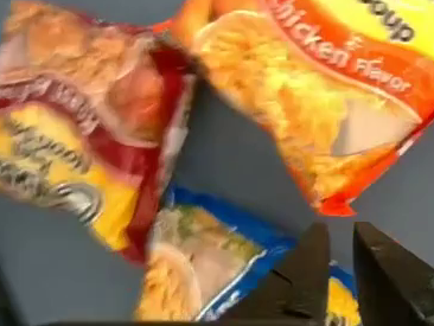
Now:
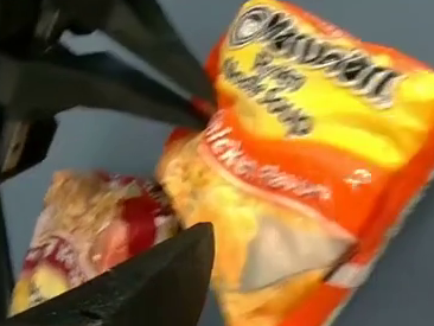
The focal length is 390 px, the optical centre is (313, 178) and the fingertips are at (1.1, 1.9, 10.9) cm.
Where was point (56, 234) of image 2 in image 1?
[45, 73]
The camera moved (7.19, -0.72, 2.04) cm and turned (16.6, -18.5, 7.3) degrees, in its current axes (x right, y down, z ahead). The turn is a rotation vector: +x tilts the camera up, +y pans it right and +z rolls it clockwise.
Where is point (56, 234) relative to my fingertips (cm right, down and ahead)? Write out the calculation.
In image 1: (45, 73)
Lens distortion: small
With the camera's turn undone = (45, 73) rotated by (-16.6, 18.5, -7.3) degrees = (203, 217)
Shift in x = 203 - 56 = 147 px
Pixels from centre = 203 - 313 = -110 px
Depth = (focal length * move right - pixels from centre * move ahead) / shift = (390 * 7.19 - (-110) * 2.04) / 147 = (2804.1 - (-224.4)) / 147 = 3028.5 / 147 = 20.6 cm
Right of the camera ~ -13.8 cm
Down from the camera ~ 3.0 cm
Offset = (right, down, depth) - fingertips = (-13.8, 3.0, 20.6) - (1.1, 1.9, 10.9) = (-14.9, 1.1, 9.7) cm
Between the fingers? no
